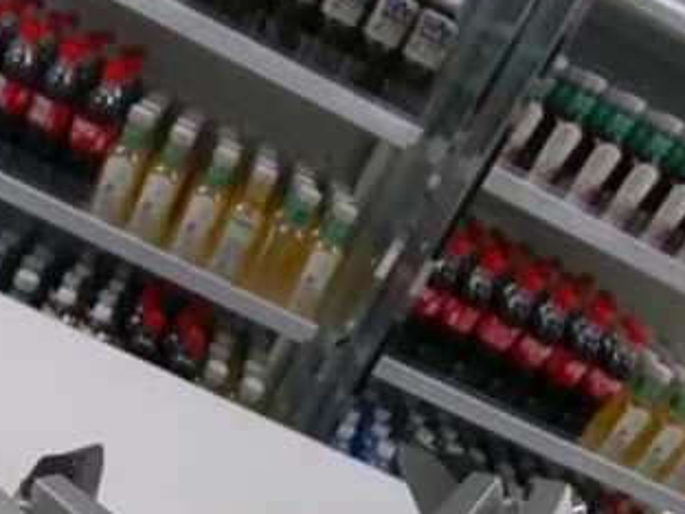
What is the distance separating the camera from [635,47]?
4.781ft

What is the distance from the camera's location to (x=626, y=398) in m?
1.350

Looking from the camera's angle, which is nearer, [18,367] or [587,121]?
[18,367]

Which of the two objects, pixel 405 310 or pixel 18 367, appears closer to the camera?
pixel 18 367

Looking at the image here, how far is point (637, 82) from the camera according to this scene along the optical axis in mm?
1506

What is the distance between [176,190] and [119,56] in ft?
0.923

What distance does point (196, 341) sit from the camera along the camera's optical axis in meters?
1.205

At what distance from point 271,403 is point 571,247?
2.390ft

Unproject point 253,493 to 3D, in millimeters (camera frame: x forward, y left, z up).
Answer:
(551, 70, -182)

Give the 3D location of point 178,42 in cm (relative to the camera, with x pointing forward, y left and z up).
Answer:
(137.1, 31.6, 41.0)

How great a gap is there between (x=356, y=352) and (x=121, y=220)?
429mm

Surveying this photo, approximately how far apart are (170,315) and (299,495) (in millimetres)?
724

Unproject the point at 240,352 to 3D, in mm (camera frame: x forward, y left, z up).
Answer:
(1365, 197, -182)

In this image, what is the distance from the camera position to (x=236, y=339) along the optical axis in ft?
4.503

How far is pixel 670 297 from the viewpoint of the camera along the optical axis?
5.503 ft

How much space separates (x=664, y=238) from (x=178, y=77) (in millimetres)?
908

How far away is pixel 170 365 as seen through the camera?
1194 mm

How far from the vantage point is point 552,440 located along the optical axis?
131.9 centimetres

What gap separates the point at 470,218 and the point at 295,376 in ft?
1.620

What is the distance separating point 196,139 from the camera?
3.869ft

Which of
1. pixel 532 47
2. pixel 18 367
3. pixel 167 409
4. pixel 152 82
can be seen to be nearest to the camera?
pixel 18 367

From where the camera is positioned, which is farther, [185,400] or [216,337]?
[216,337]

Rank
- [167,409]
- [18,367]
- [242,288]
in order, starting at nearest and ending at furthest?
[18,367], [167,409], [242,288]
